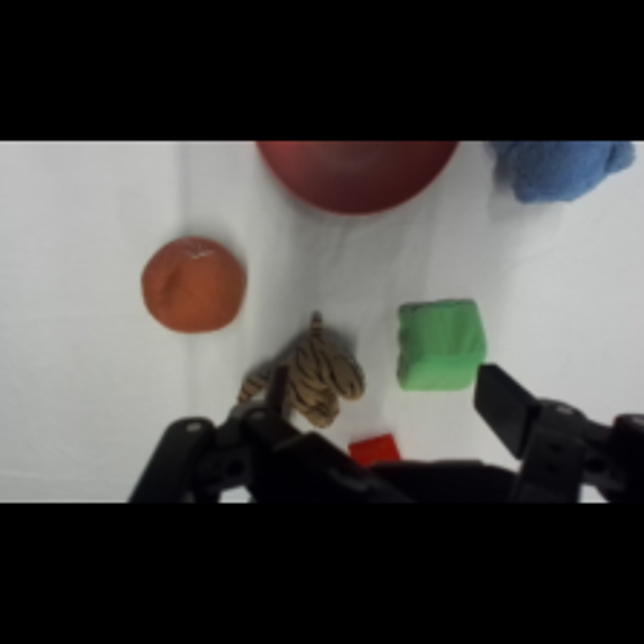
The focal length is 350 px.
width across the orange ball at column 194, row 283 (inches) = 3.6
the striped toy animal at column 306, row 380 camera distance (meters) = 0.348
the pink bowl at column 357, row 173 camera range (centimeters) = 33.7
